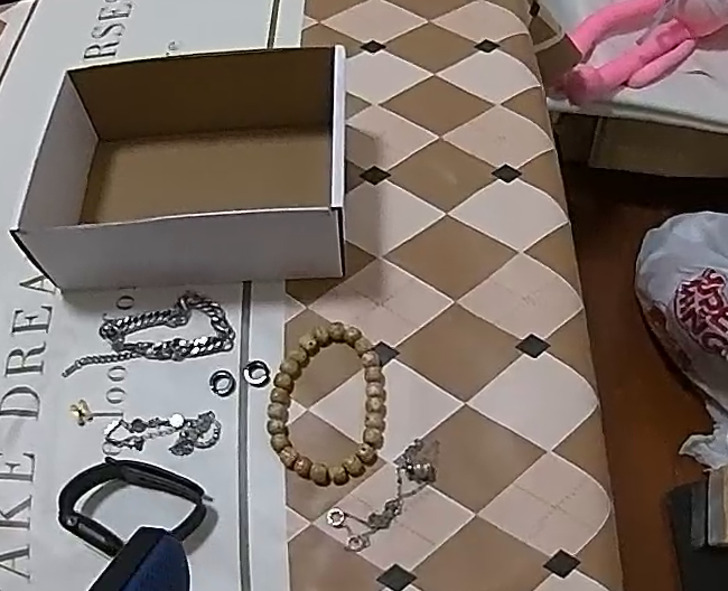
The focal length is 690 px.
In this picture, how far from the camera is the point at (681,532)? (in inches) Around 28.3 in.
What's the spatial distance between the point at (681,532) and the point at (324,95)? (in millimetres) Around 637 mm.
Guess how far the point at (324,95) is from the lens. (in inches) Around 16.9 in.
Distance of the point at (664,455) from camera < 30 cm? No.
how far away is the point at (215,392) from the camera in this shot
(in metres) Around 0.369 m.
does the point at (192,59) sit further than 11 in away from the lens Yes.
